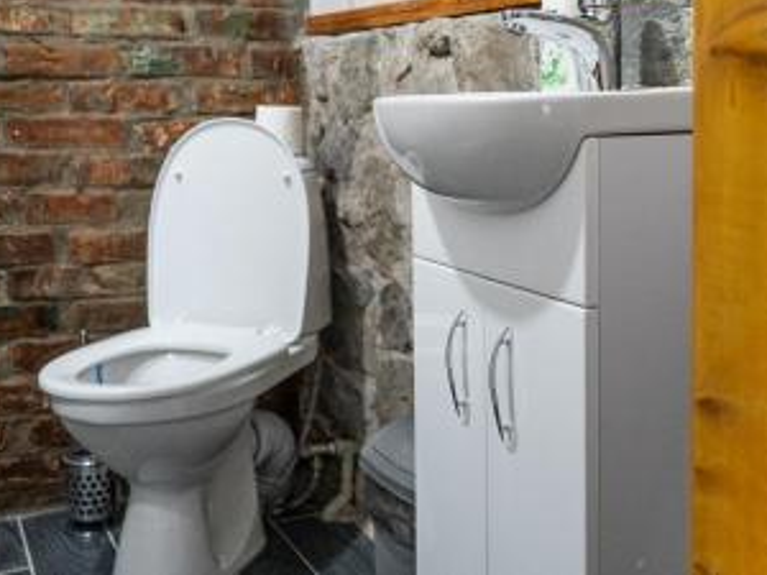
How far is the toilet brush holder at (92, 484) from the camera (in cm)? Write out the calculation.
Edge pixels: (82, 449), (89, 528)
Physical span ≈ 18.1 cm
Apparent span = √((89 - 82)² + (528 - 449)²) = 79 px
Focal length ≈ 1060 px
Depth = focal length · physical span / apparent span = 1060 · 18.1 / 79 = 242.9 cm
